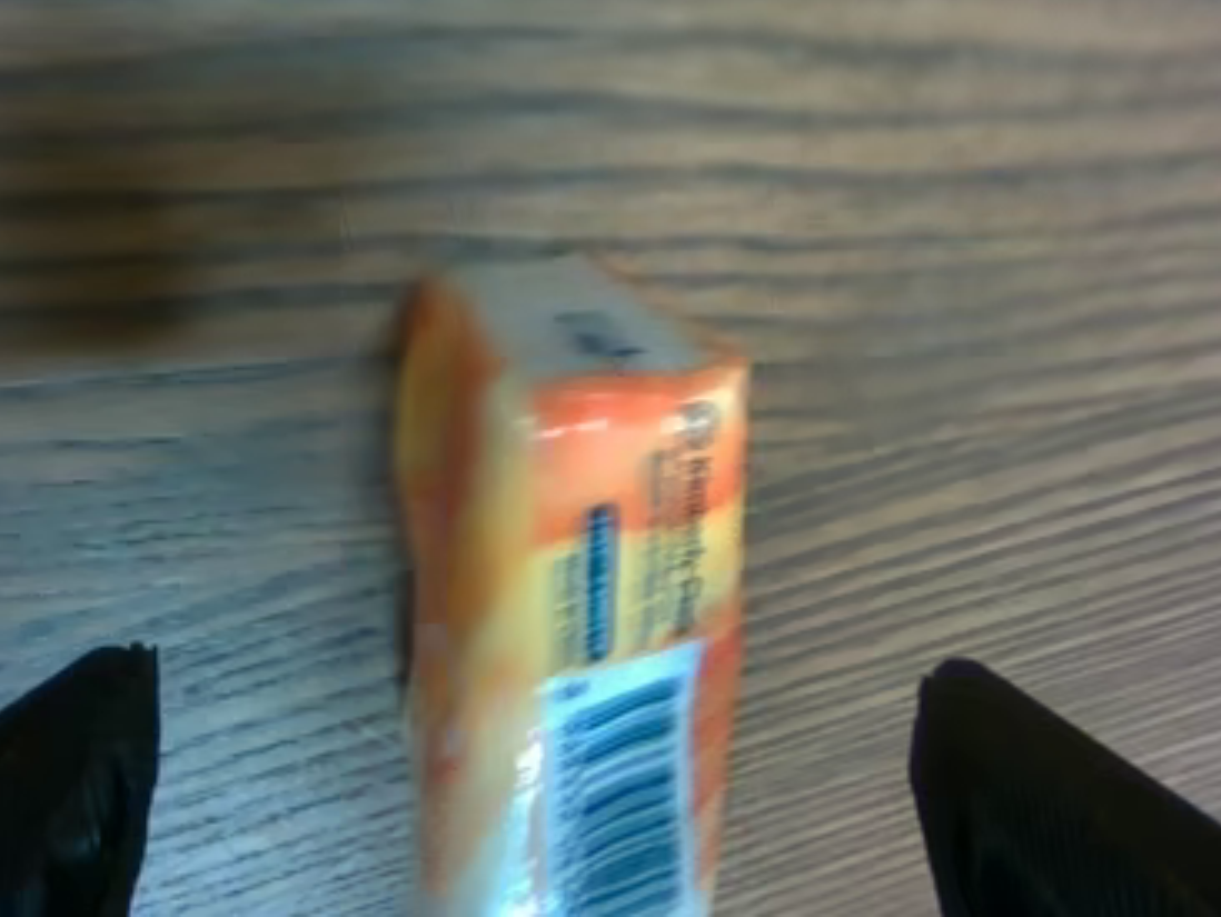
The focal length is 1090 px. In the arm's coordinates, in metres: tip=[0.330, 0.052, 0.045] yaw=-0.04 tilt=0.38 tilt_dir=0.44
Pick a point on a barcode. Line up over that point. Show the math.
Barcode: at (615, 781)
Where the gripper would land: (542, 709)
Offset right in the image ≈ 0.006 m
Offset up in the image ≈ -0.007 m
Image right, in the arm's axes = (cos(yaw), sin(yaw)) = (cos(-0.04), sin(-0.04)) = (0.999, -0.040)
Image up, in the arm's axes = (-sin(yaw), cos(yaw)) = (0.040, 0.999)
Move = offset right × image right + offset up × image up = 0.006 × (0.999, -0.040) + (-0.007) × (0.040, 0.999) = (0.006, -0.007) m
Goal = tip + move = (0.330, 0.052) + (0.006, -0.007) = (0.336, 0.045) m
Distance to move = √(0.006² + (-0.007)²) = 0.009 m
Lined up already (within 0.02 m)? 0.009 < 0.02, so yes
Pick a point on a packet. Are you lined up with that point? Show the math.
Packet: at (572, 401)
Where the gripper would land: (542, 709)
Offset right in the image ≈ 0.002 m
Offset up in the image ≈ 0.028 m
Image right, in the arm's axes = (cos(yaw), sin(yaw)) = (cos(-0.04), sin(-0.04)) = (0.999, -0.040)
Image up, in the arm's axes = (-sin(yaw), cos(yaw)) = (0.040, 0.999)
Move = offset right × image right + offset up × image up = 0.002 × (0.999, -0.040) + 0.028 × (0.040, 0.999) = (0.003, 0.028) m
Goal = tip + move = (0.330, 0.052) + (0.003, 0.028) = (0.333, 0.080) m
Distance to move = √(0.003² + 0.028²) = 0.028 m
Lined up (within 0.02 m)? 0.028 ≥ 0.02, so no
